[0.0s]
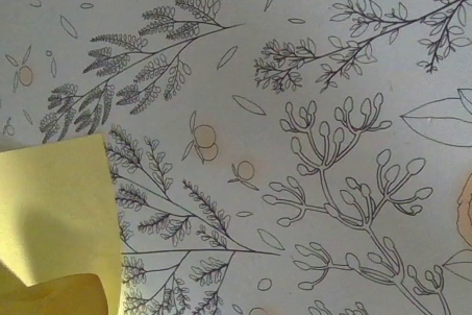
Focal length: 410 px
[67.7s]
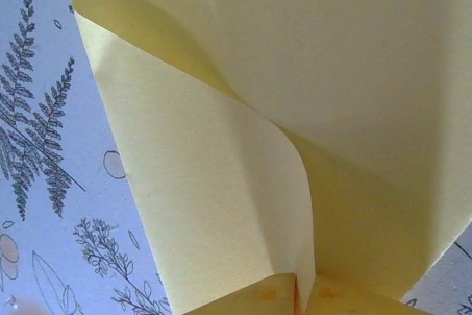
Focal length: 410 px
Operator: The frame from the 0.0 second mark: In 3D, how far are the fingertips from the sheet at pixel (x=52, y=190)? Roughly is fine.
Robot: Approximately 14 cm
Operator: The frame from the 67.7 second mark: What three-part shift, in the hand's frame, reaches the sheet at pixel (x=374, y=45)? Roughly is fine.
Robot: Right: 1 cm / up: 6 cm / forward: 1 cm
